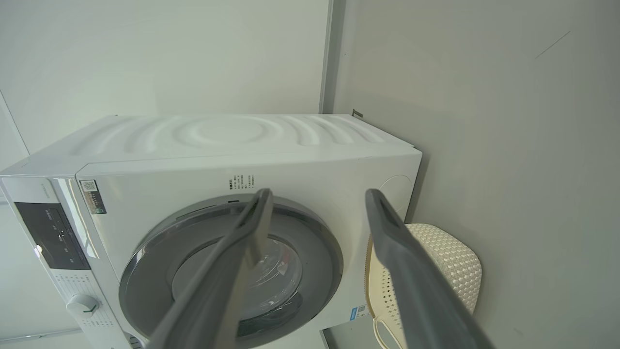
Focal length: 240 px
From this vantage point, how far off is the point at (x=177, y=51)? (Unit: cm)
76.8 cm.

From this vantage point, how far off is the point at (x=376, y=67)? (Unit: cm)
77.2 cm.

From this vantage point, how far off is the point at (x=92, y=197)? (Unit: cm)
37.8 cm.

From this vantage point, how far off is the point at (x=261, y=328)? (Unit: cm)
63.8 cm.

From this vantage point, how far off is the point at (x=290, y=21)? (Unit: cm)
82.4 cm.

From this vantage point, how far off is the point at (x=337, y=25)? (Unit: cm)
87.6 cm.

